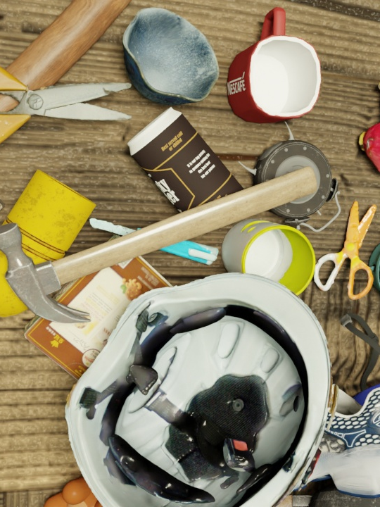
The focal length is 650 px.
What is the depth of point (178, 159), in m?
0.67
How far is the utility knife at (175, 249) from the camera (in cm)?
71.8
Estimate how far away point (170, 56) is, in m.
0.66
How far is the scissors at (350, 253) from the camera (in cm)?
80.1
